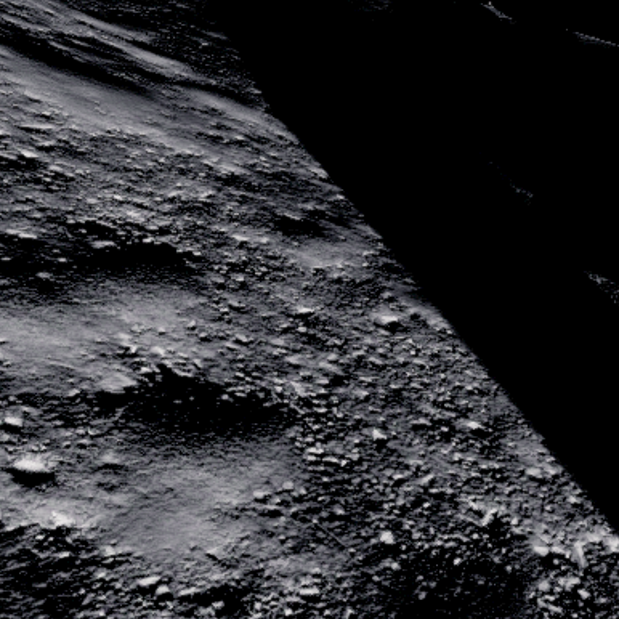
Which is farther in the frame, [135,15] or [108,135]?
[135,15]

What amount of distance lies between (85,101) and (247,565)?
152 inches

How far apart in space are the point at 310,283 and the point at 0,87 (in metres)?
2.62

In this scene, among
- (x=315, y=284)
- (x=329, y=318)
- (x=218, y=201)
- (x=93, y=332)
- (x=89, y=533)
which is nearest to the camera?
(x=89, y=533)

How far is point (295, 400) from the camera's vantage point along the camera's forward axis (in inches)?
89.0

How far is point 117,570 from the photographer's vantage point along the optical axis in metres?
1.45

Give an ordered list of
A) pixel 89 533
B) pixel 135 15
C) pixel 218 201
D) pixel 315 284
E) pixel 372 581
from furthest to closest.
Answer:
pixel 135 15 > pixel 218 201 > pixel 315 284 > pixel 372 581 > pixel 89 533

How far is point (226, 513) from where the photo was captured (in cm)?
170

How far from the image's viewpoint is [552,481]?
241cm

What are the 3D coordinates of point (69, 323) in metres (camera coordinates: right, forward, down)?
(-0.97, 2.19, 0.06)

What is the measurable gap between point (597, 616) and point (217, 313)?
210 centimetres

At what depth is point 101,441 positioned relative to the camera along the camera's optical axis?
1.78 metres

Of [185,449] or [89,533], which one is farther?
[185,449]

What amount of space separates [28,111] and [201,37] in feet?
14.9

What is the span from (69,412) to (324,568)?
102 cm

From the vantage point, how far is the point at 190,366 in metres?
2.22

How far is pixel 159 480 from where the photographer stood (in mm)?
1723

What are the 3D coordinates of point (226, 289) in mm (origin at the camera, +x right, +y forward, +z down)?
(-429, 2784, -99)

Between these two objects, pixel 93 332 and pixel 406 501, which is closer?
pixel 406 501

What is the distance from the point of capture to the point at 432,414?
2.51 m

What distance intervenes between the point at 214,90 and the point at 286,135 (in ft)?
3.59

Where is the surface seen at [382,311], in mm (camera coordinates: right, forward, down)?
(462, 3178, 21)

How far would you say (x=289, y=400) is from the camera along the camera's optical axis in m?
2.25
